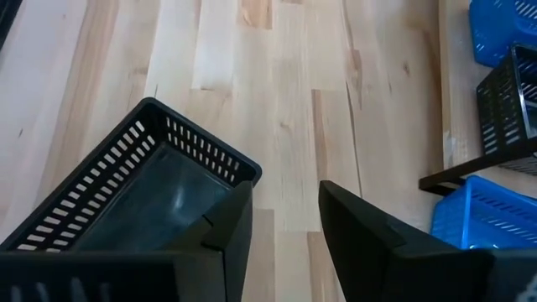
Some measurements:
With the gripper as reference, the black basket @ (508, 87) sits to the right.
From the hand's current position, the blue basket @ (485, 215) is to the right.
Measured from the camera, the blue basket @ (485, 215) is 25.8 centimeters away.
The forward distance from the fingertips along the tool axis to the black basket @ (508, 87) is 14.0 centimeters.
